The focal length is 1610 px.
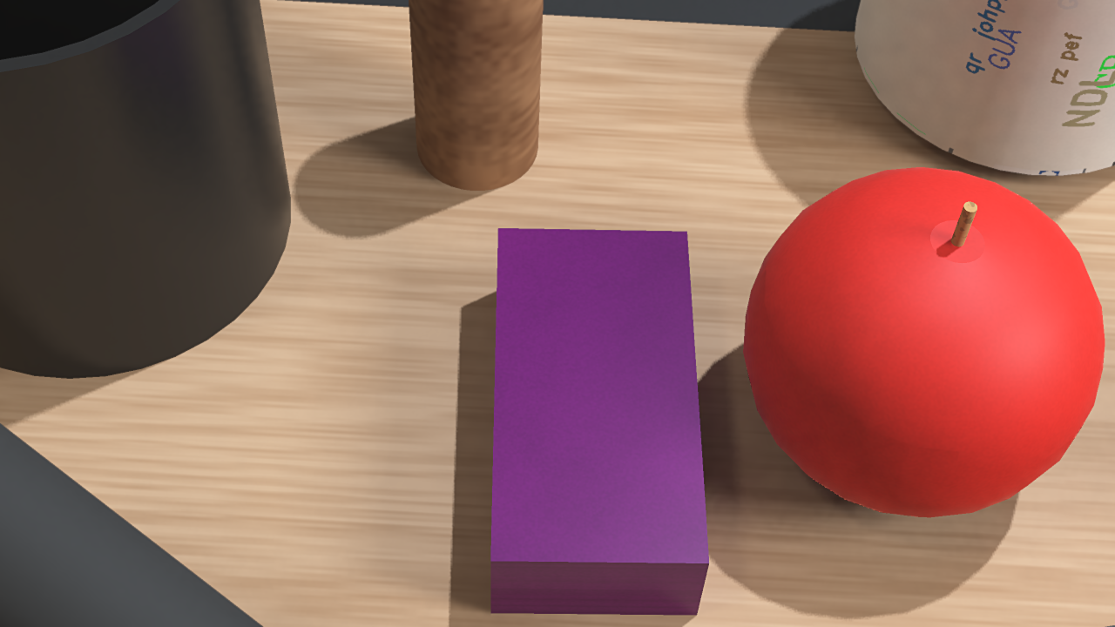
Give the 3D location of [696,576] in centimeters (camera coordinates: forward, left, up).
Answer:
(31.4, -2.7, -5.1)

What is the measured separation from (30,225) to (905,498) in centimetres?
17.8

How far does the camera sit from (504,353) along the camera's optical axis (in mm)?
336

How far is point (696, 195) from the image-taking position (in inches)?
15.48

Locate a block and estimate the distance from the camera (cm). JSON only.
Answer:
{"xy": [596, 426], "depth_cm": 32.6}

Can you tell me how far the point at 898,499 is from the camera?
1.023 ft

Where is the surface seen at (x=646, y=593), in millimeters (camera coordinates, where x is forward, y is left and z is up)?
(320, -18, -56)

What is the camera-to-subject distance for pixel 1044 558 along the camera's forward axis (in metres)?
0.338

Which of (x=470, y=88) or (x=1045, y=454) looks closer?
(x=1045, y=454)

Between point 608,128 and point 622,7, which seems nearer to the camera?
point 608,128

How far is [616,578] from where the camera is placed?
12.37 inches

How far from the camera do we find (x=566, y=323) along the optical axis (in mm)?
341

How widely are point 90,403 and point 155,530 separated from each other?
3.6 centimetres

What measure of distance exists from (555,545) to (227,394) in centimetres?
8.9

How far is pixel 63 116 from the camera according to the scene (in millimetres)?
292

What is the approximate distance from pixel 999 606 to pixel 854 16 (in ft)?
0.573

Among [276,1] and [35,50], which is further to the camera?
[276,1]

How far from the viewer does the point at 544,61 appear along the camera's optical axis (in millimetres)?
418
